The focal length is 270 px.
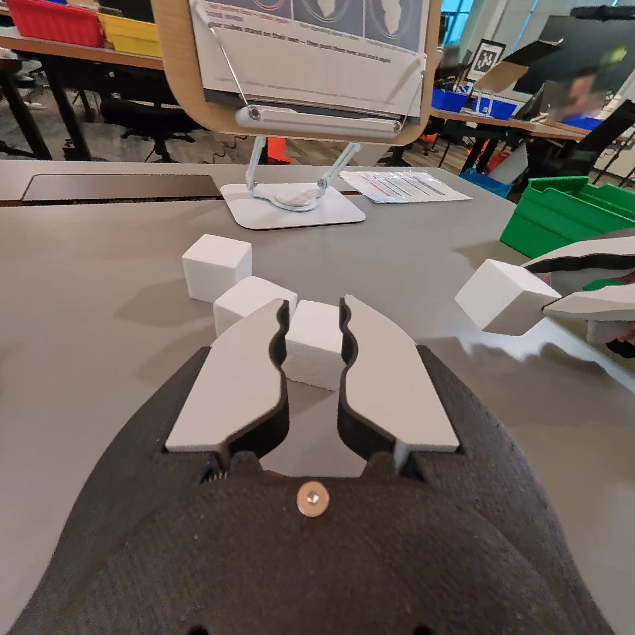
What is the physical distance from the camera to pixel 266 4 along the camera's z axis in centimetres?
26.2

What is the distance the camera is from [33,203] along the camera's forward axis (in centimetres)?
35.8

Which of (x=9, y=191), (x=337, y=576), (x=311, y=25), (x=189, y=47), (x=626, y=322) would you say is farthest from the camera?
(x=9, y=191)

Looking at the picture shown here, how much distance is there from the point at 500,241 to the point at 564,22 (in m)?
7.069

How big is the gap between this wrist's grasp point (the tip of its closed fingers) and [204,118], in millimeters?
267

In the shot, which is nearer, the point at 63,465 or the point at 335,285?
the point at 63,465

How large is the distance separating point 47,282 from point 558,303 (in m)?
0.461

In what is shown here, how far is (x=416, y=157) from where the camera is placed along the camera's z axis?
4.035 m

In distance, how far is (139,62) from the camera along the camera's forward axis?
112.6cm

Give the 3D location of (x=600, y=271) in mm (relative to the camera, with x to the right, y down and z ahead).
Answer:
(268, -44, 252)

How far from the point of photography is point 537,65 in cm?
462.3

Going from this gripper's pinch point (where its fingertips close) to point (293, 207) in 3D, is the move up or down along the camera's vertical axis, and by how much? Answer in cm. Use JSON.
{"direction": "up", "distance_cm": 17.5}

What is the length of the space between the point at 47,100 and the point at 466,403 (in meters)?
5.158

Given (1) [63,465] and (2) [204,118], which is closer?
(1) [63,465]

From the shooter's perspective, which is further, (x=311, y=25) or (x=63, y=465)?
(x=311, y=25)

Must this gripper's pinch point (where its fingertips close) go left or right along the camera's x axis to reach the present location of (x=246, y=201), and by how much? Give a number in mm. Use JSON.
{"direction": "left", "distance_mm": 117}

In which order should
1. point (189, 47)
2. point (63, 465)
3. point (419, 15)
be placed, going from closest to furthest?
point (63, 465) → point (189, 47) → point (419, 15)

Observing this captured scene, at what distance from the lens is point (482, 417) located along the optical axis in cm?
6.9

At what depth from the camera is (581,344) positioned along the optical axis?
1.021 feet

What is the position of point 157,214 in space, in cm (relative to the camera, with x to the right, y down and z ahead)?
(-22.6, -14.6, 37.8)

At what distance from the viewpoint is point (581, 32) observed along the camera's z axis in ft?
13.760

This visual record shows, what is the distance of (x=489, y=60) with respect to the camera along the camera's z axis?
2.652 m

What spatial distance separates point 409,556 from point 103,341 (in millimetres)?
263

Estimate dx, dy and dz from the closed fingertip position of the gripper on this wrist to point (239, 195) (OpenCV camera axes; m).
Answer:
(-0.132, -0.200, 0.312)

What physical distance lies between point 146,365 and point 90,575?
0.198 m

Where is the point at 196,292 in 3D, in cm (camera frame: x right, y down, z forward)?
(-11.9, -2.5, 26.4)

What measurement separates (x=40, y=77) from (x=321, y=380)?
5.982 meters
